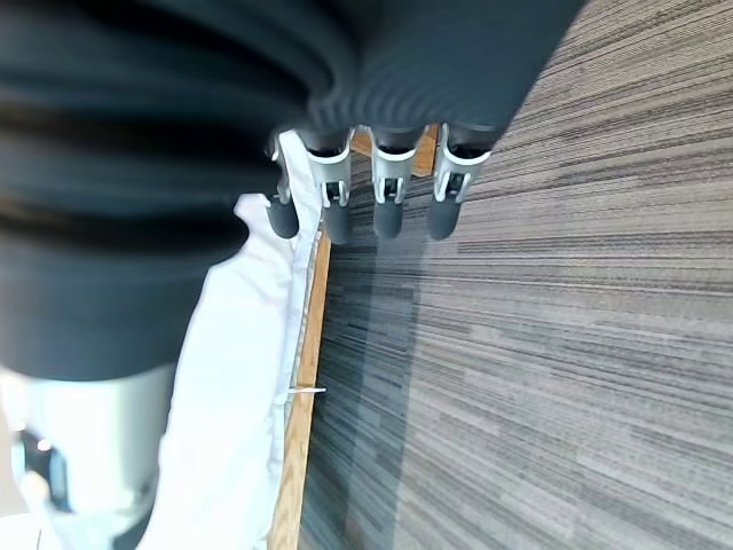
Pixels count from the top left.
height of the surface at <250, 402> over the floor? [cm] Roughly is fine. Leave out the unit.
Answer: 40
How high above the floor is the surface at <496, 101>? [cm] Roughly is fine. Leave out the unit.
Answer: 61
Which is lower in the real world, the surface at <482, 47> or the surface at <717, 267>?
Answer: surface at <717, 267>
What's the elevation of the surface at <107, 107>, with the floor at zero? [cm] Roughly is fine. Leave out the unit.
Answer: 67
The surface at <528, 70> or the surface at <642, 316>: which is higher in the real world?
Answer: surface at <528, 70>
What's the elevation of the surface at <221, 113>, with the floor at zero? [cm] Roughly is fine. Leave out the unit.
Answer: 66
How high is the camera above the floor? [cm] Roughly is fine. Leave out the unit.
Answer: 68
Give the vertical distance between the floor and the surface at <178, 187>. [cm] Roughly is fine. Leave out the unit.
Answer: 66
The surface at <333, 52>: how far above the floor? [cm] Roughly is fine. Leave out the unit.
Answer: 65
